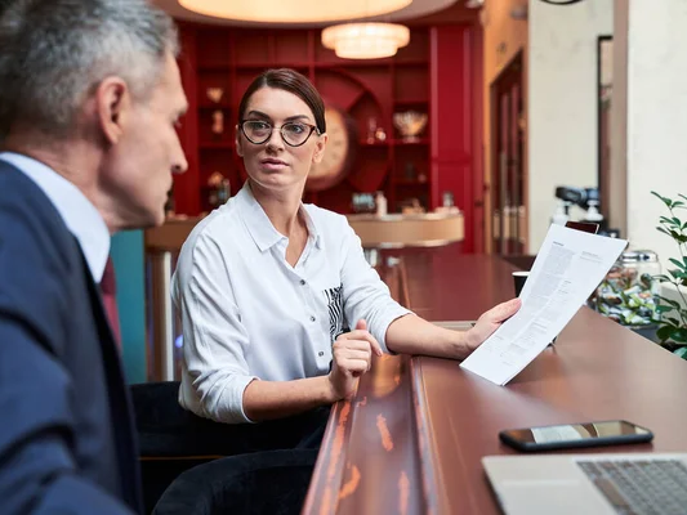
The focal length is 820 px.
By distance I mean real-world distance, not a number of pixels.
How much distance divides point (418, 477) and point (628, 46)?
2464 millimetres

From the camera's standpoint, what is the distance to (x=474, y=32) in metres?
10.3

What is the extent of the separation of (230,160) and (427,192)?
2.57 meters

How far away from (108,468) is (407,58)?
1005 cm

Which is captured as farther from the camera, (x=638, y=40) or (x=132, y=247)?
(x=132, y=247)

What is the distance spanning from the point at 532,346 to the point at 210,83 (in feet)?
31.4

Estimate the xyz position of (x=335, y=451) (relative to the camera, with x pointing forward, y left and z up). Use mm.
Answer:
(1125, 11, -265)

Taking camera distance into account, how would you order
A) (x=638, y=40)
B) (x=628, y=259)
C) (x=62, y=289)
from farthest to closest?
(x=638, y=40)
(x=628, y=259)
(x=62, y=289)

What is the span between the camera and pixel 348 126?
10.3 m

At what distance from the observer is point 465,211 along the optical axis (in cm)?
1043

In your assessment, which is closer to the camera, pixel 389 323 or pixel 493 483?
pixel 493 483

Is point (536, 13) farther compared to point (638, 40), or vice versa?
point (536, 13)

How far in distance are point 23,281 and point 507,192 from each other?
22.6 feet

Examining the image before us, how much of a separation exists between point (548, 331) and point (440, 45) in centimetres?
931

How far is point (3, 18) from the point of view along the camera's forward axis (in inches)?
34.7

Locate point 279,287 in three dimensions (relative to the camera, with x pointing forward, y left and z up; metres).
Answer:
(1.87, 0.15, -0.07)

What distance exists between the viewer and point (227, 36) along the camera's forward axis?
1040cm

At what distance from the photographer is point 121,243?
4.34 m

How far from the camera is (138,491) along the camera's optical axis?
94 centimetres

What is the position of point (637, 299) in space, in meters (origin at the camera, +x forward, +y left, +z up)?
(2.22, -0.79, -0.11)

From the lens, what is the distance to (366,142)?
10.4 m

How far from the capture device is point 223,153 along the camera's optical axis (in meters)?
10.6

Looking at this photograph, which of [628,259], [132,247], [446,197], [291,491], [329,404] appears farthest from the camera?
[446,197]
